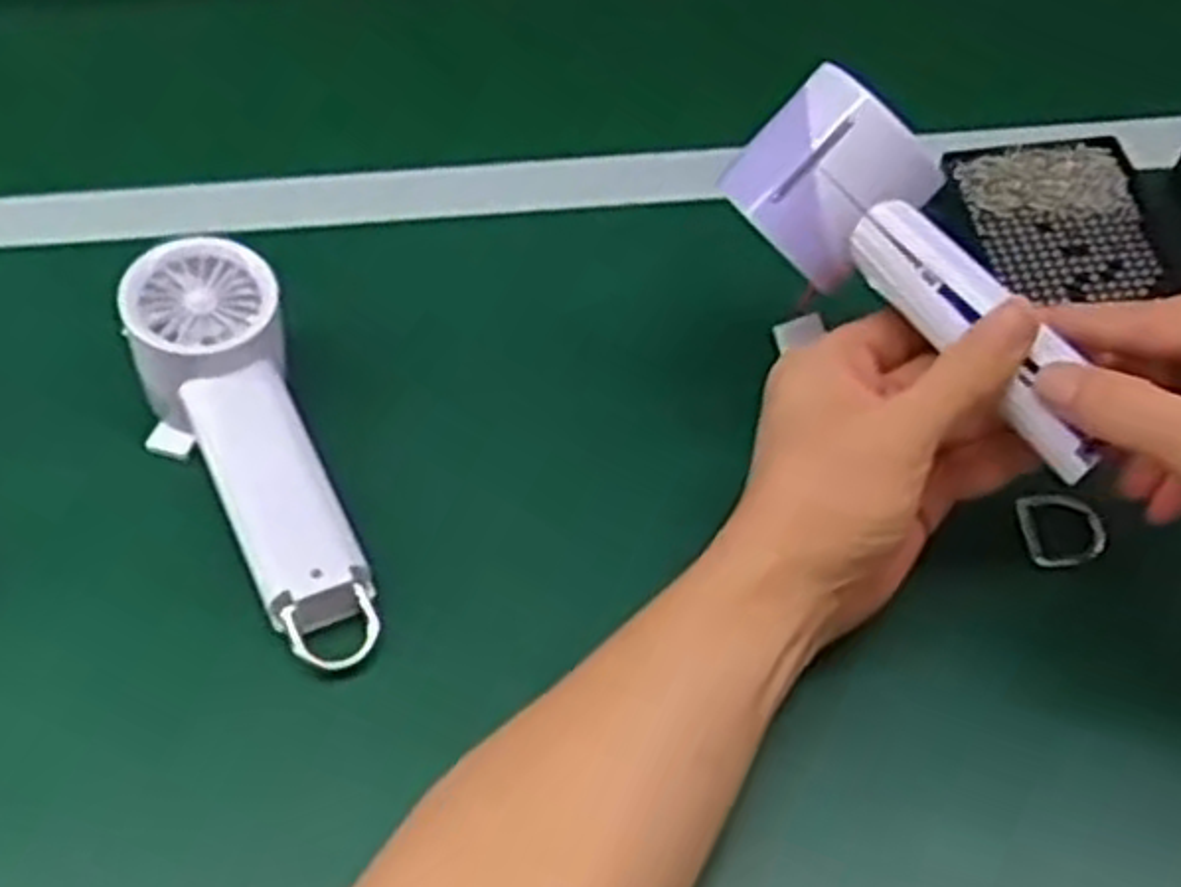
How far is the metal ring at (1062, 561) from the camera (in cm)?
48.7
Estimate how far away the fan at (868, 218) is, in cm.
43.3
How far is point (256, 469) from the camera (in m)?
0.476
